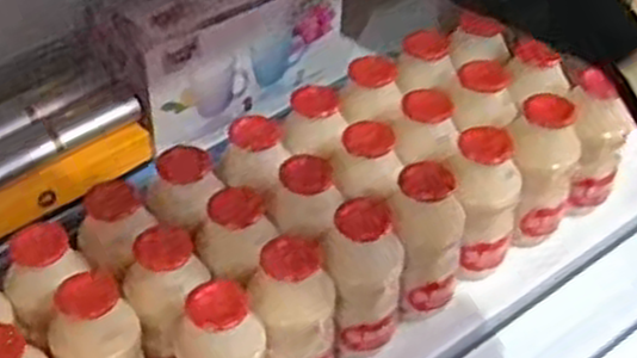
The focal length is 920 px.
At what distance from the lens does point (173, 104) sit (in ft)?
2.016

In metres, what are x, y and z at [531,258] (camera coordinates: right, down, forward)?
(0.130, 0.049, 0.581)

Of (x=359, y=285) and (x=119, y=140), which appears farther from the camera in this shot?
(x=119, y=140)

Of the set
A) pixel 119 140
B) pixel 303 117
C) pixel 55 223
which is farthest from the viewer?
pixel 119 140

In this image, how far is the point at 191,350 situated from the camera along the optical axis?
0.440 meters

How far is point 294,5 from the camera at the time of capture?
0.638 meters

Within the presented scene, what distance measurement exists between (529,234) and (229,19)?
23.6cm

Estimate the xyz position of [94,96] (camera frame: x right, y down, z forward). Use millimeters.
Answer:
(-152, -57, 614)

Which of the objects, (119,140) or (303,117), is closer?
(303,117)

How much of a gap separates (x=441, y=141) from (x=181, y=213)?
0.162 meters

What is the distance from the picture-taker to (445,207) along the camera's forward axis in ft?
1.691

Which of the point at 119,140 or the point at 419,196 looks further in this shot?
the point at 119,140

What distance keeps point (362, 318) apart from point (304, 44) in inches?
9.69

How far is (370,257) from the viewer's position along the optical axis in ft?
1.587

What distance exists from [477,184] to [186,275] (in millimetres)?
171

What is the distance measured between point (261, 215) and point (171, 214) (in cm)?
4.9

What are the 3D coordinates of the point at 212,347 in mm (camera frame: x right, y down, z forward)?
(-51, 82, 443)

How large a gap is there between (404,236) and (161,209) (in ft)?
0.435

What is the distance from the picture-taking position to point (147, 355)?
470 millimetres

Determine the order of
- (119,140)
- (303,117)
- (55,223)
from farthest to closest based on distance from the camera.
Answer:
1. (119,140)
2. (303,117)
3. (55,223)

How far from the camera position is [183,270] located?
0.467m

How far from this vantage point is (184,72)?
0.606 meters

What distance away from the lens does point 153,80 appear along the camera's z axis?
0.594 meters
